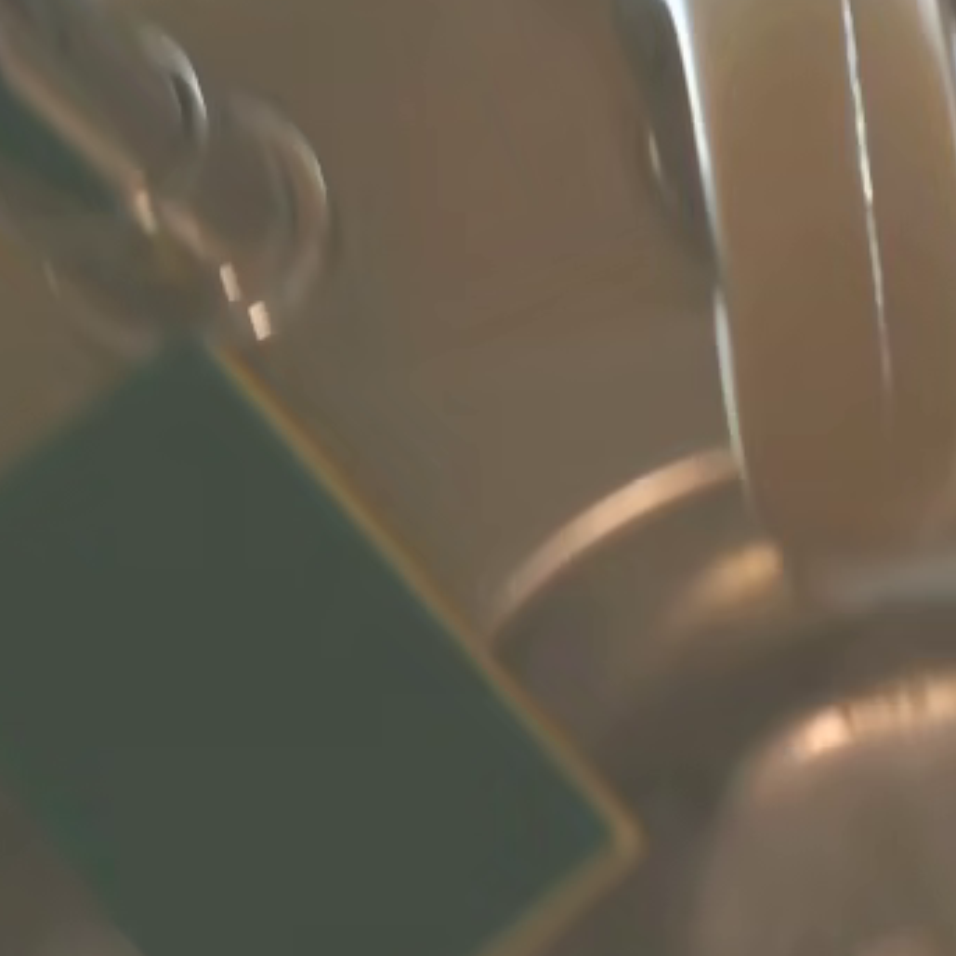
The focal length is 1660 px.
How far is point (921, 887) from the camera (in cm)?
24.9
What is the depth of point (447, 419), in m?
0.269
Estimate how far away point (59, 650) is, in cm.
24.0
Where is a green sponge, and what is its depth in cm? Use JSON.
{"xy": [310, 804], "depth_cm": 22.9}
